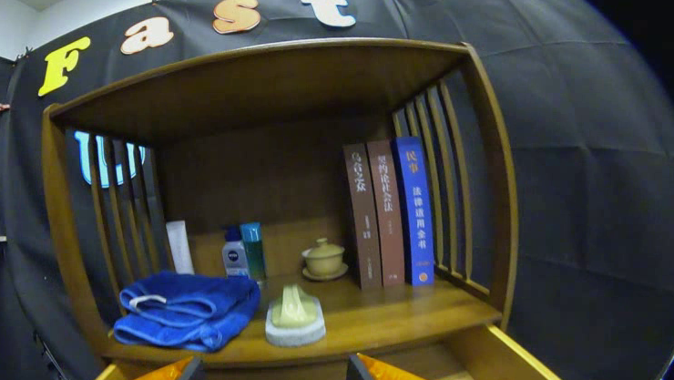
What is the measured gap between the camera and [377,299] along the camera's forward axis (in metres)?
0.429

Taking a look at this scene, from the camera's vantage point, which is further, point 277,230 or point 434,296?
point 277,230

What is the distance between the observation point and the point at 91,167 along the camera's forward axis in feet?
1.103

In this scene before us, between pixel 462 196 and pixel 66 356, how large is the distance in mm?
1600

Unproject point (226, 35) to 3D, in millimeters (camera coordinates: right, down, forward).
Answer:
(-408, -779, 1050)

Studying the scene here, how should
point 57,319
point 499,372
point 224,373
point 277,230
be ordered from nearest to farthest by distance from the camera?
point 499,372 < point 224,373 < point 277,230 < point 57,319

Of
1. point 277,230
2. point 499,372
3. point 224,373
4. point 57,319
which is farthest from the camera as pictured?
point 57,319

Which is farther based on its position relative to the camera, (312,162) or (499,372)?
(312,162)

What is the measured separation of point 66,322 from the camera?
0.737 m

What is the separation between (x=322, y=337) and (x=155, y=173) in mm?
526

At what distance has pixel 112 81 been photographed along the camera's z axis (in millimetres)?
899

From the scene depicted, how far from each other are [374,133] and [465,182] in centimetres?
30.4

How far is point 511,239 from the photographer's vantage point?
317mm

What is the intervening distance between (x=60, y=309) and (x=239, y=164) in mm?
1099

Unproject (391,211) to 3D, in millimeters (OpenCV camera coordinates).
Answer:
(90, 39, 490)

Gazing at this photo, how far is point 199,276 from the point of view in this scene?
0.426m

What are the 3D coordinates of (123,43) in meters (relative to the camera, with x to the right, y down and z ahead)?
(-0.863, -0.832, 0.924)

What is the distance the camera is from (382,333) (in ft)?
1.036

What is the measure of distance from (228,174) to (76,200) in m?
0.732

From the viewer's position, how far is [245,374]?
0.367 meters

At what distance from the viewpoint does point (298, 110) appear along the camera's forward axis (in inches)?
21.71

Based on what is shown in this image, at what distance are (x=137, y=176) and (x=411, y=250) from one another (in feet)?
1.719

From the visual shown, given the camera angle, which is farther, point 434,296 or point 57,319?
point 57,319
